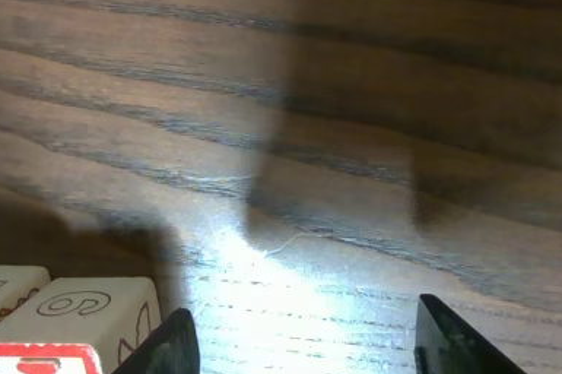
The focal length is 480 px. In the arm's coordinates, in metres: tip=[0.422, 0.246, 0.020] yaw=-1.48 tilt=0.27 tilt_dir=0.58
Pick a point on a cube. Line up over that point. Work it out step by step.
Cube: at (50, 354)
Going straight down, the gripper lands at: (306, 288)
Offset right in the picture ≈ -0.051 m
Offset up in the picture ≈ -0.004 m
Picture right, in the arm's axes = (cos(yaw), sin(yaw)) = (cos(-1.48), sin(-1.48)) = (0.091, -0.996)
Picture up, in the arm's axes = (-sin(yaw), cos(yaw)) = (0.996, 0.091)
Move = offset right * picture right + offset up * picture up = -0.051 * (0.091, -0.996) + (-0.004) * (0.996, 0.091) = (-0.009, 0.050) m
Goal = tip + move = (0.422, 0.246) + (-0.009, 0.050) = (0.413, 0.296) m
Length of the move = sqrt((-0.009)^2 + 0.050^2) = 0.051 m
Lined up already (within 0.02 m)? 0.051 >= 0.02, so no
